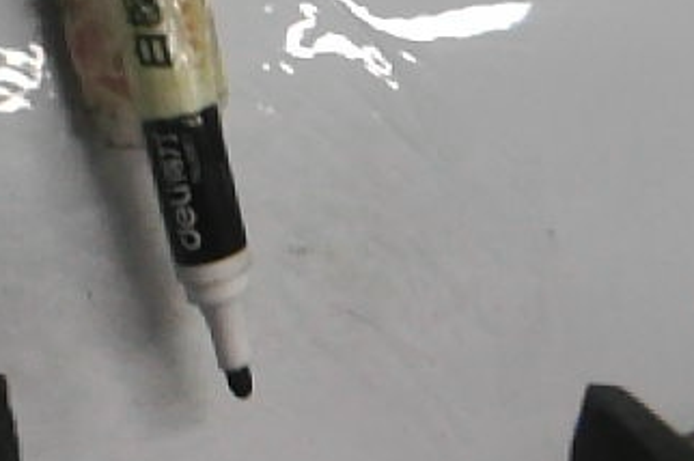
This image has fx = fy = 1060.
**Question:** Estimate how far from the lens the marker at (149,46) is. In cm, please. Answer in JSON.
**Answer:** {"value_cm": 18.3}

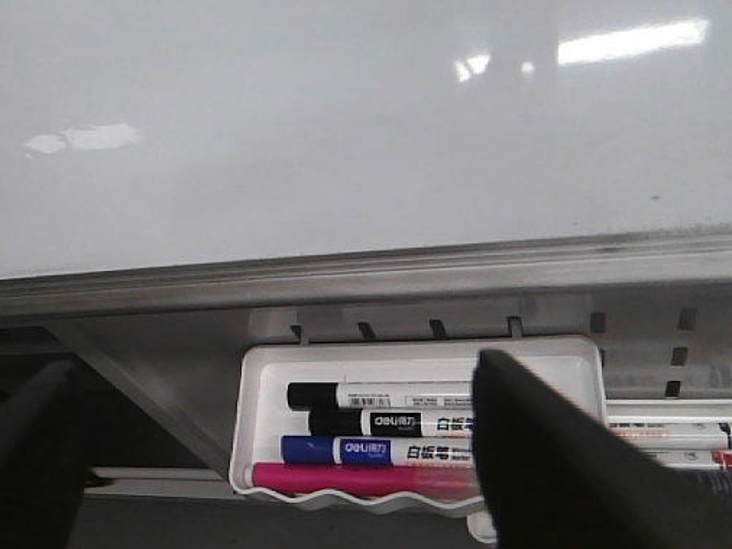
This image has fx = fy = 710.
**Question:** Estimate how far from the lens the board at (239,57) is. In cm, please. Answer in JSON.
**Answer:** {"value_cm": 26.4}

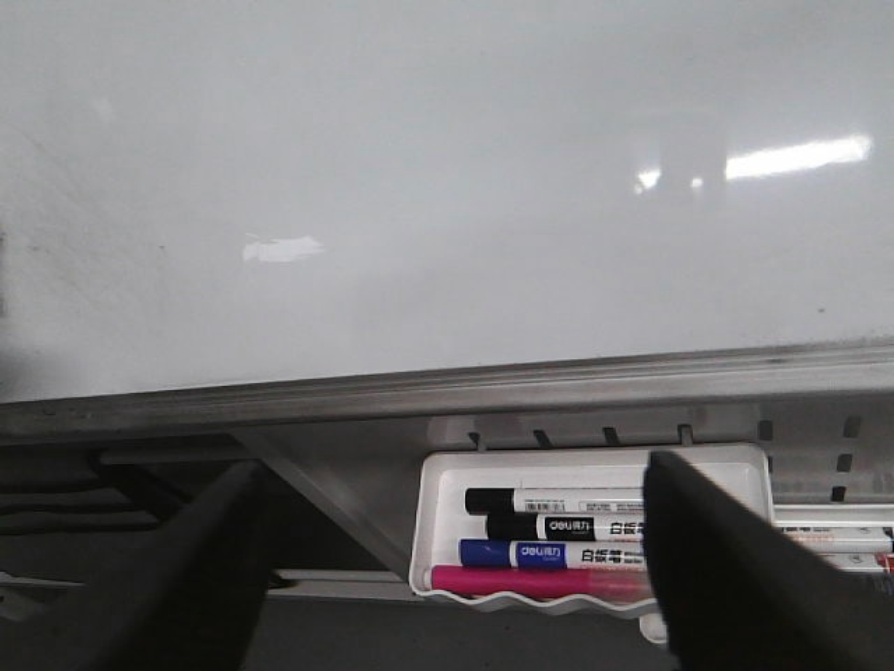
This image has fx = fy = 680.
**Question:** Estimate how far from the lens the marker tray at (560,554) is. In cm, please. Answer in JSON.
**Answer:** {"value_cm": 37.8}

